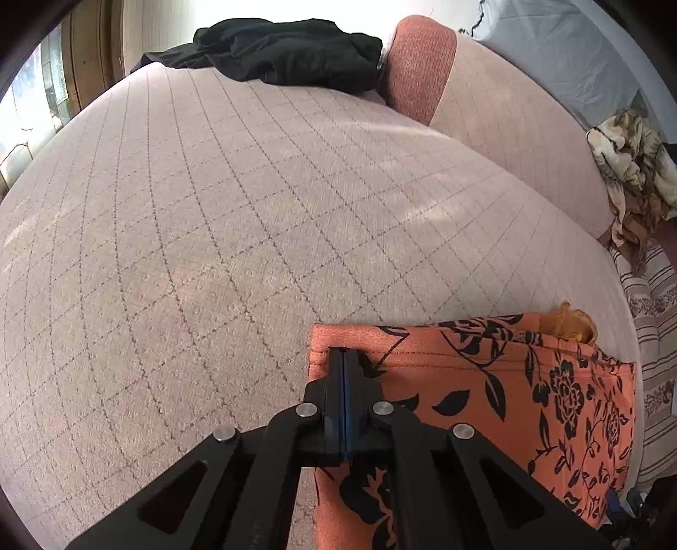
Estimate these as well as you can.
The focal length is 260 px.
(1) Measure how much further back the spot at pixel (452, 123) is relative to the spot at pixel (451, 227).
Solution: 11.5cm
(2) What's the camera depth reading for the spot at pixel (248, 296)?
Solution: 14.8cm
(3) What's the z-distance of the spot at pixel (516, 356) from the camera?
Solution: 15.0cm
